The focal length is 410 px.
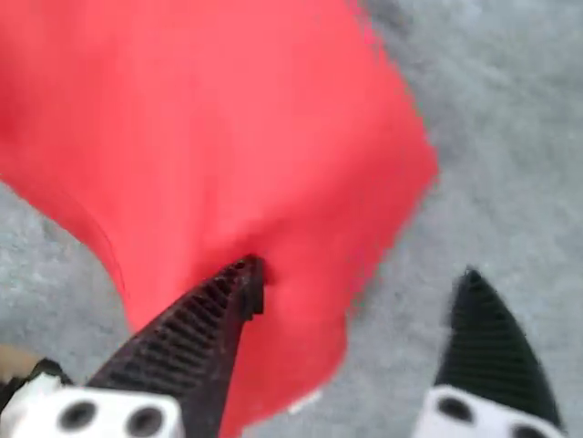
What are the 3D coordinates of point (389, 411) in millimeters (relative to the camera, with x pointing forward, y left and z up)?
(230, -57, -110)

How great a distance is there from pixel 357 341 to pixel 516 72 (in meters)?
0.135

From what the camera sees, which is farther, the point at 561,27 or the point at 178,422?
the point at 561,27

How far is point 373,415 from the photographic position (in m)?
0.232

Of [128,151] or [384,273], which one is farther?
[384,273]

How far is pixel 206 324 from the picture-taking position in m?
0.099

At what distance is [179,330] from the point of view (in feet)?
0.314

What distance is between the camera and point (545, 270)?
18.0 cm

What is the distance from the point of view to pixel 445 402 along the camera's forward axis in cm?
7.5

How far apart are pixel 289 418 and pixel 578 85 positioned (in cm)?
21.1

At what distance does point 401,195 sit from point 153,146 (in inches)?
3.83

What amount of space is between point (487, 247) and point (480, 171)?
37 mm

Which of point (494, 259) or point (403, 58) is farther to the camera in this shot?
point (494, 259)

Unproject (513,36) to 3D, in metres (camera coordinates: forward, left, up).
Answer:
(0.135, -0.074, 0.057)

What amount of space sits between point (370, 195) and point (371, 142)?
0.021 m

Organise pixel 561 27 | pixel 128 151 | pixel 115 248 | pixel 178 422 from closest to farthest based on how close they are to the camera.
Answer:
1. pixel 178 422
2. pixel 561 27
3. pixel 128 151
4. pixel 115 248

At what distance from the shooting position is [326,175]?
153mm

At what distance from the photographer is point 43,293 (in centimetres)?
19.6

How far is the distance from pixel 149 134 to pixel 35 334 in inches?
5.13

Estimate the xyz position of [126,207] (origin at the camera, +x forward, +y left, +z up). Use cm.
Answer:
(17.0, 6.6, 0.2)

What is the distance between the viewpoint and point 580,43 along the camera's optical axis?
135 millimetres

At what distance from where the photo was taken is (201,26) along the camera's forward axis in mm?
137

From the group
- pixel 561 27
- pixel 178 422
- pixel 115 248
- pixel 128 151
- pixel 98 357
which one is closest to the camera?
pixel 178 422
